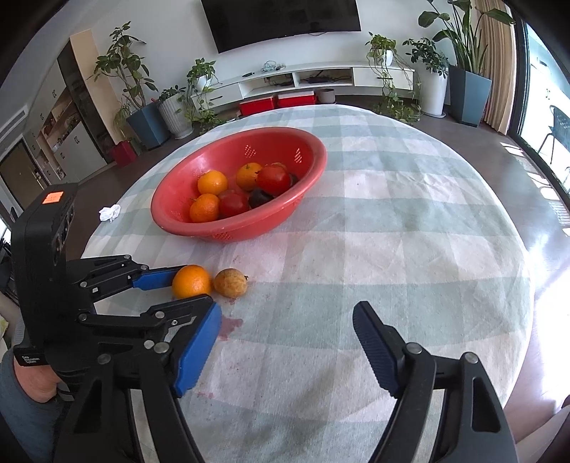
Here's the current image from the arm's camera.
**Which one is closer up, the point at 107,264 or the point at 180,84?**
The point at 107,264.

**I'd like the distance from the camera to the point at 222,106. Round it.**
191 centimetres.

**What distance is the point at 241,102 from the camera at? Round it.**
179 centimetres.

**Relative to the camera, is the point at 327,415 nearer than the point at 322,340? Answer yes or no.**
Yes.

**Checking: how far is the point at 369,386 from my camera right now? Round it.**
12 centimetres.

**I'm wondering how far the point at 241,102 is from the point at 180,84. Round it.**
77 centimetres.

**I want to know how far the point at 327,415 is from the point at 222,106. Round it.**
252 centimetres.

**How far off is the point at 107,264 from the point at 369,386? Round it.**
24 centimetres.

